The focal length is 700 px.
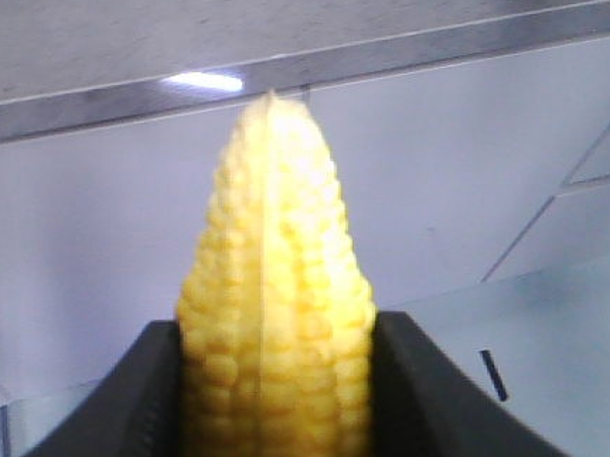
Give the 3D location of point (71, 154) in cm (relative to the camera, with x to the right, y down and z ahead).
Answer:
(-20.2, -6.4, 59.6)

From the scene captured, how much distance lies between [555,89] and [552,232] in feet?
1.55

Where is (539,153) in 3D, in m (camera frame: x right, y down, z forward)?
(0.288, -0.093, 0.875)

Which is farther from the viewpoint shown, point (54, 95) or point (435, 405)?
point (54, 95)

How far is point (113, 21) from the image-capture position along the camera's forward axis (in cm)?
54.8

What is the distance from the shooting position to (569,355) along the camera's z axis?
1.41 metres

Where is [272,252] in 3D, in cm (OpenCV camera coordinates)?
(-0.5, 0.4, 10.8)

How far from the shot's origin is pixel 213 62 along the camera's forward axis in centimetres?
54.1

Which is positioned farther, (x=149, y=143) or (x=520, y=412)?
(x=520, y=412)

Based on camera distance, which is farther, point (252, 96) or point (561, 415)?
point (561, 415)

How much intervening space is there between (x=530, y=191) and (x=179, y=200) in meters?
0.51

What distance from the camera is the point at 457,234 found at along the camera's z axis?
1052 millimetres

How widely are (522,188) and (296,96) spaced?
48.7 cm

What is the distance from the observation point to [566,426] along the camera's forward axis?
135.1 centimetres

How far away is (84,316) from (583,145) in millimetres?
674

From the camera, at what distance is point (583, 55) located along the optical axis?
0.70 meters

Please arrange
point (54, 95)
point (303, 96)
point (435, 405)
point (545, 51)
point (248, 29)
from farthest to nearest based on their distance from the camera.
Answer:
point (545, 51), point (303, 96), point (248, 29), point (54, 95), point (435, 405)

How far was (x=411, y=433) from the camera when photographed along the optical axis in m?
0.09

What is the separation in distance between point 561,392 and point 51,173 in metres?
1.10

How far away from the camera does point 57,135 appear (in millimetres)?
566

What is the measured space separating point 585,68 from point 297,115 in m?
0.69

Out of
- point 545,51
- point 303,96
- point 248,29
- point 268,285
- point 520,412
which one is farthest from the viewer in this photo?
point 520,412

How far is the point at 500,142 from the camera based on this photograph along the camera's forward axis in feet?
2.68
